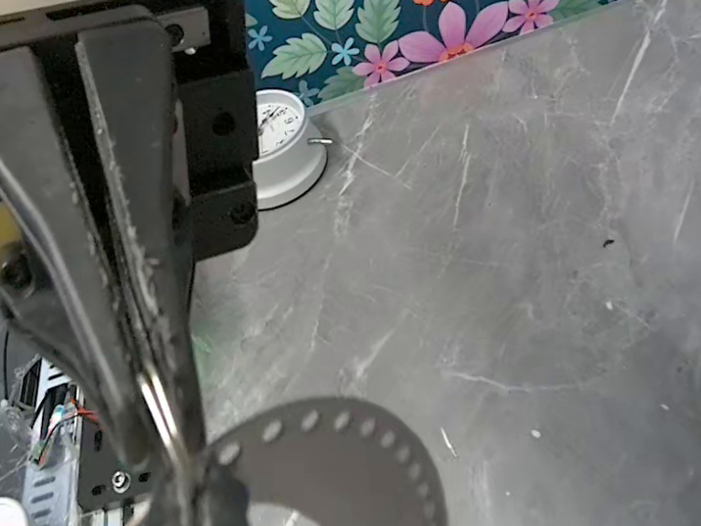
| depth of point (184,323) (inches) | 4.1 |
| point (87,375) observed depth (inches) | 4.2 |
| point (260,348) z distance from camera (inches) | 21.0 |
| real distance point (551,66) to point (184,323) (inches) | 25.4 |
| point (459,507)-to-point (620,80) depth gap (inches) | 8.0 |
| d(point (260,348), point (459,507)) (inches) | 6.7 |
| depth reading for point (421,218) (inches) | 23.1 |
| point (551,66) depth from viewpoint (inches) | 26.8 |
